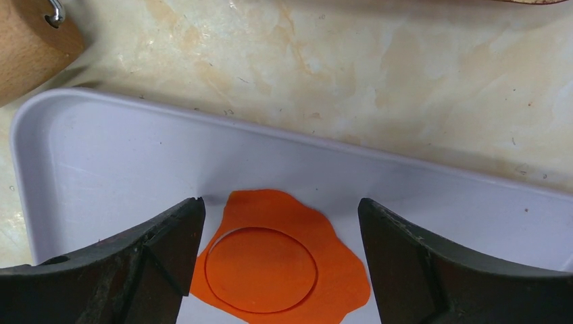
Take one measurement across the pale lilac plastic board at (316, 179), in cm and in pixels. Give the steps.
Actual size ≈ 25.1 cm
Opposite edges: (17, 175), (515, 182)
Size in the image = √((515 - 17)² + (182 - 175)²) = 498 px
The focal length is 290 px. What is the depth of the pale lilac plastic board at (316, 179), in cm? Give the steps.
Depth = focal length × actual size / size in the image = 290 × 25.1 / 498 = 14.6 cm
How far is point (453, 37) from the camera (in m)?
0.123
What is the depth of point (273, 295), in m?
0.181
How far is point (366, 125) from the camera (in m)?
0.140
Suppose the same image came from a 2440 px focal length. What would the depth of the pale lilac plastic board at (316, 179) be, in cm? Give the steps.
Depth = focal length × actual size / size in the image = 2440 × 25.1 / 498 = 123.0 cm
